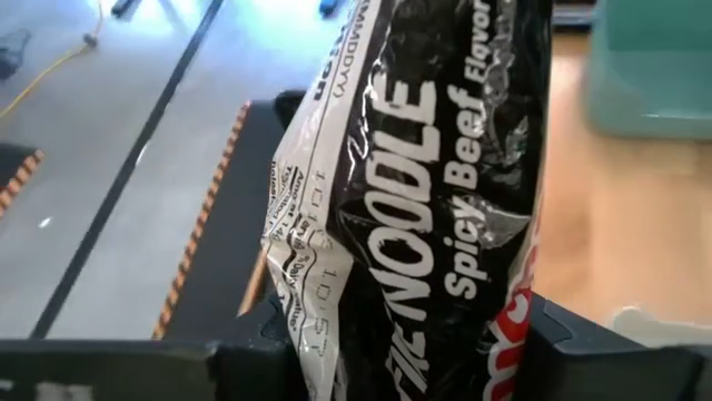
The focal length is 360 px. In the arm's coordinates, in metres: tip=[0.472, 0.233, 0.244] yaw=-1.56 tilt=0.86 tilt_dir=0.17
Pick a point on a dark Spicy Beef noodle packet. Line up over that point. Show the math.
Dark Spicy Beef noodle packet: pixel (446, 201)
Spot straight below the gripper: (392, 267)
Offset right in the picture ≈ 0.014 m
Offset up in the picture ≈ -0.008 m (as if seen from straight overhead; perspective puts the point's pixel above the landing spot)
Picture right, in the arm's axes = (cos(yaw), sin(yaw)) = (cos(-1.56), sin(-1.56)) = (0.011, -1.000)
Picture up, in the arm's axes = (-sin(yaw), cos(yaw)) = (1.000, 0.011)
Move = offset right · picture right + offset up · picture up = 0.014 · (0.011, -1.000) + (-0.008) · (1.000, 0.011) = (-0.008, -0.014) m
Target = tip + move = (0.472, 0.233) + (-0.008, -0.014) = (0.464, 0.219) m
Length of the move = √((-0.008)² + (-0.014)²) = 0.016 m
Lined up already (within 0.02 m)? 0.016 < 0.02, so yes
